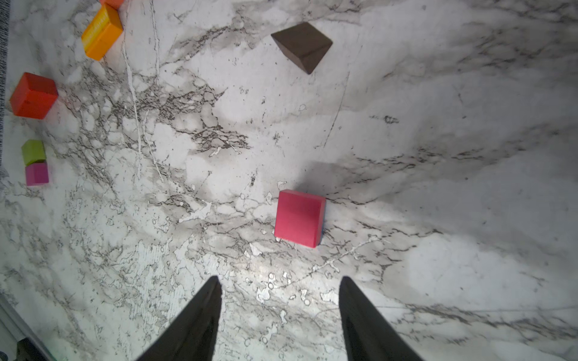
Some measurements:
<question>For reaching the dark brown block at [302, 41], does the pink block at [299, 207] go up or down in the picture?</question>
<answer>up</answer>
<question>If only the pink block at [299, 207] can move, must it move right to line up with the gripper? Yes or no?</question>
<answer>No.</answer>
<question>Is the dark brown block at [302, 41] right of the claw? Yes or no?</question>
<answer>Yes.</answer>
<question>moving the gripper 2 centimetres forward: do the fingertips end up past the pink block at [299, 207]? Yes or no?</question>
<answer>No.</answer>
